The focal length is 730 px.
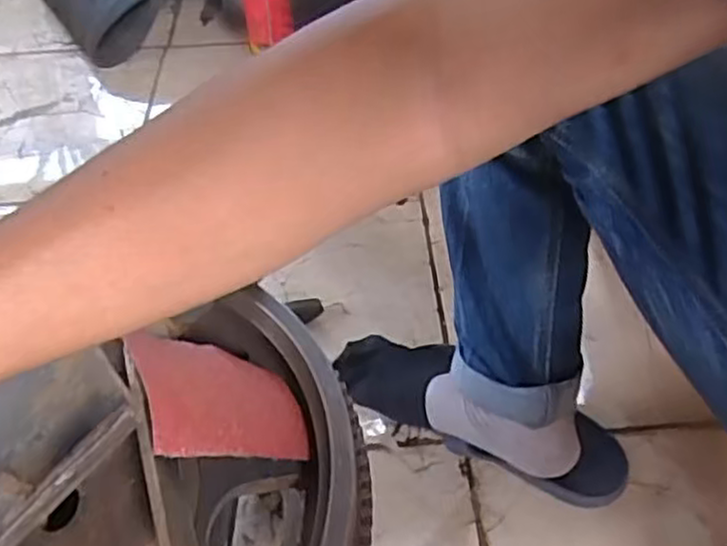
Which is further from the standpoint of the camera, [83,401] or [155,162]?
[83,401]

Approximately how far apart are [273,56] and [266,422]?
0.18 metres

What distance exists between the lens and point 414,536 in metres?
0.68

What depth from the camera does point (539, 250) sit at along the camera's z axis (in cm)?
54.3

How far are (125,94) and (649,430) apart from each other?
3.182ft

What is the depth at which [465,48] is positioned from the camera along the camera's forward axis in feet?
0.80

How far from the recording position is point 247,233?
0.26m

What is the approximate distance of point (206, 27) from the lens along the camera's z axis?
1341mm

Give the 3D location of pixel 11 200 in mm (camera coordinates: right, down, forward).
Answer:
(-482, -100, 1019)

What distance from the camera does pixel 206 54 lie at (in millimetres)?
1282

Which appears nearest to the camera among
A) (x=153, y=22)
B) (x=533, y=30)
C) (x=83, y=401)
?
(x=533, y=30)

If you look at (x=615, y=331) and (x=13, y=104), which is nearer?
(x=615, y=331)

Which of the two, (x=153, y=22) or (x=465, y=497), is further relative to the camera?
(x=153, y=22)

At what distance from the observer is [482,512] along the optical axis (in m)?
0.69

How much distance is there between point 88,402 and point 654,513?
559mm

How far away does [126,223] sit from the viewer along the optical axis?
24.9 centimetres

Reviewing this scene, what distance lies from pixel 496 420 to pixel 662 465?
20.3cm

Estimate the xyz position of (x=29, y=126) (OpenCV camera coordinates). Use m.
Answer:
(-0.503, -0.222, 1.118)

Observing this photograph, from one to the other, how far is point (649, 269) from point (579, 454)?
0.26m

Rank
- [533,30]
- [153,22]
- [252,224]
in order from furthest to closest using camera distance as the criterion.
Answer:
1. [153,22]
2. [252,224]
3. [533,30]

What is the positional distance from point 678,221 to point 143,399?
31.8 centimetres

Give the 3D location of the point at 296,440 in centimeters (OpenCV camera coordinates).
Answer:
(-3.3, 8.2, 36.2)

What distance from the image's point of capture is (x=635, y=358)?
0.80 meters
